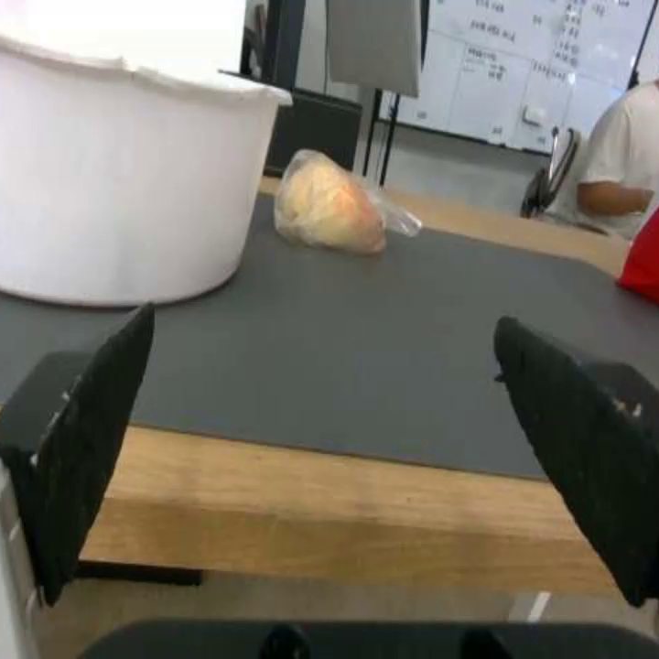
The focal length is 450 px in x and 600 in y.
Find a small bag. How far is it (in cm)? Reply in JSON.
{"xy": [330, 216], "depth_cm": 37.0}
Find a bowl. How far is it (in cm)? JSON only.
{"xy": [80, 174], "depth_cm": 19.0}
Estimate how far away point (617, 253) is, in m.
0.73
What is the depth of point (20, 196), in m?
0.19
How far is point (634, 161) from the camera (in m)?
1.80
